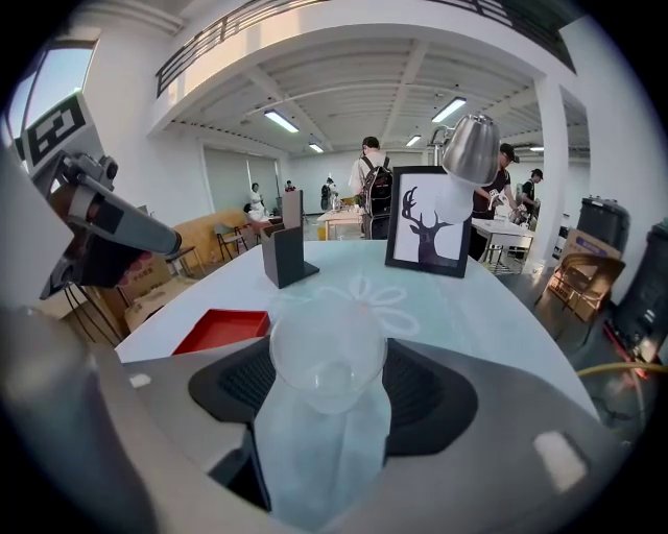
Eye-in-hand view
(1) How far away does the point at x=297, y=164 sit from the point where this was shot? (Unit: feet)
Solution: 15.5 feet
(2) Give me the depth of the point at x=237, y=265. (Unit: feet)
Solution: 1.2 feet
(3) Is it the case that the point at x=282, y=123 lies farther from the camera than the point at x=404, y=123?
Solution: no
(4) Along the viewing direction, how far away is the point at x=208, y=211? (Unit: feet)
Solution: 8.9 feet
(5) If I drew a straight line from the point at x=208, y=211 to the point at x=297, y=164, how long would it be? (Unit: feet)
Solution: 10.9 feet
